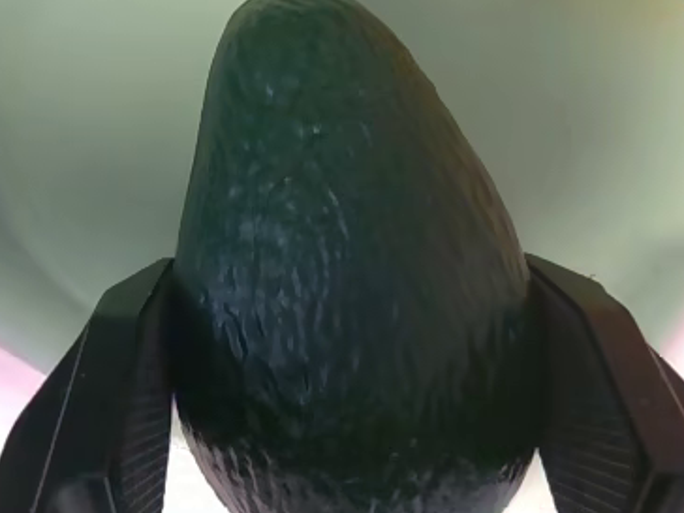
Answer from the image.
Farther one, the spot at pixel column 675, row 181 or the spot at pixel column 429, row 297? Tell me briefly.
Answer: The farther one is the spot at pixel column 675, row 181.
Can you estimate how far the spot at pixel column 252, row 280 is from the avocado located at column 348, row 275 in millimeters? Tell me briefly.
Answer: About 13 mm, straight-line.
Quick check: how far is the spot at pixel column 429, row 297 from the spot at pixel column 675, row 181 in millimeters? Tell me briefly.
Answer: About 117 mm apart.
